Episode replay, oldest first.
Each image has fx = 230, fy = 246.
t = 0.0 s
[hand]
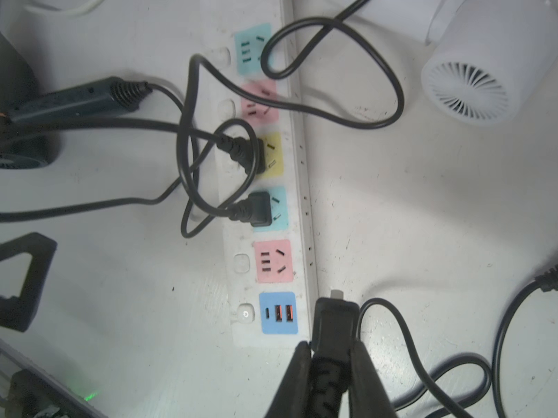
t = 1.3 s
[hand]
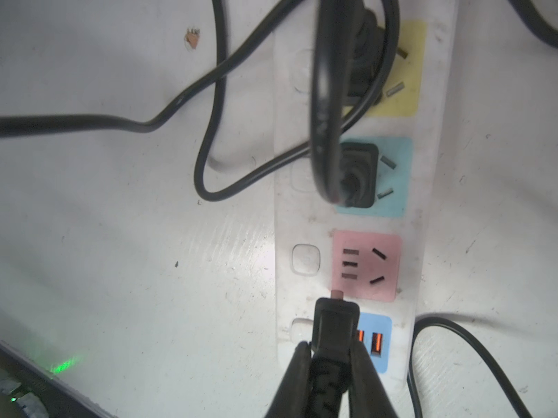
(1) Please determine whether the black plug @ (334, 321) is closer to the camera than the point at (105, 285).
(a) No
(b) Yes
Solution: b
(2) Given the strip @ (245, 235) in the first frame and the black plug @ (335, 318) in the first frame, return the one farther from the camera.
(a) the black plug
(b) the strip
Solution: b
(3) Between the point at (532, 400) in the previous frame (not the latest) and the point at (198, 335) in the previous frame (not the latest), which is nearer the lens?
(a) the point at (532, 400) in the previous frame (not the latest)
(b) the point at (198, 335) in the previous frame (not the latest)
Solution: a
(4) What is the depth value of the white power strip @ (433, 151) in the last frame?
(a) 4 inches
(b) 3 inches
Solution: a
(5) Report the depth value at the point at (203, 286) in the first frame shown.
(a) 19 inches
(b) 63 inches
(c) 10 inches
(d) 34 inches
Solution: c
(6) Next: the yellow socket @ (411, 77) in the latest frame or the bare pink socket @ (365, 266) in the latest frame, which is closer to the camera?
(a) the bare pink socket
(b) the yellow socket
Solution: b
